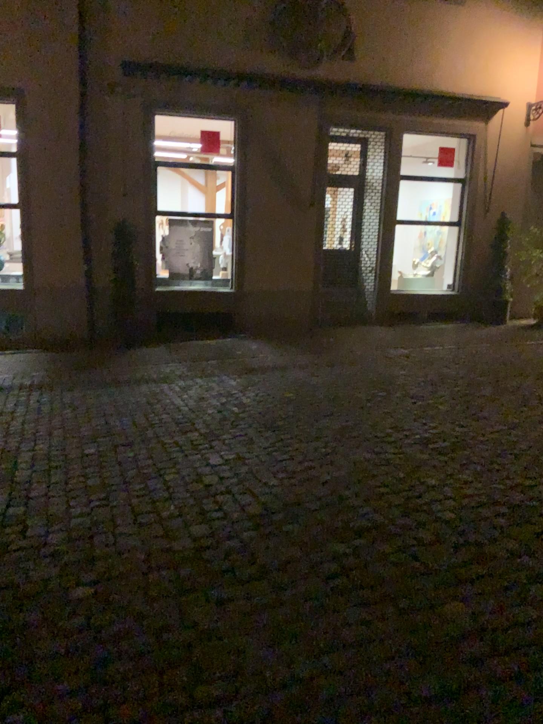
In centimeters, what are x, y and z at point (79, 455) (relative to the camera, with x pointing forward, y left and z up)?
(472, 150, -80)

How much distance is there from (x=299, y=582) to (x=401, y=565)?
0.53m

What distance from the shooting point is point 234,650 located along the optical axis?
235cm

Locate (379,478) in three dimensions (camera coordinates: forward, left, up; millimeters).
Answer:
(4168, -754, -861)

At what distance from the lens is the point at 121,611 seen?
2.64 m

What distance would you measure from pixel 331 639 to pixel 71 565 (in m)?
1.41

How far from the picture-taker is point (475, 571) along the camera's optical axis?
9.48 feet

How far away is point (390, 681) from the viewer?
217 cm

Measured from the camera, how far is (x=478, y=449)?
469cm

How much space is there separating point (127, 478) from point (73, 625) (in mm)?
1730

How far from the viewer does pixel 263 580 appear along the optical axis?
286cm

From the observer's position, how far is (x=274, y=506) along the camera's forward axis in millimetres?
3727

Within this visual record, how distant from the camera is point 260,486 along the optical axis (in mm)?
4055

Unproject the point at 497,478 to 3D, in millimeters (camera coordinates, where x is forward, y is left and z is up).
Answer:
(4094, -1552, -846)

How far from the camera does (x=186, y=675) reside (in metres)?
2.22
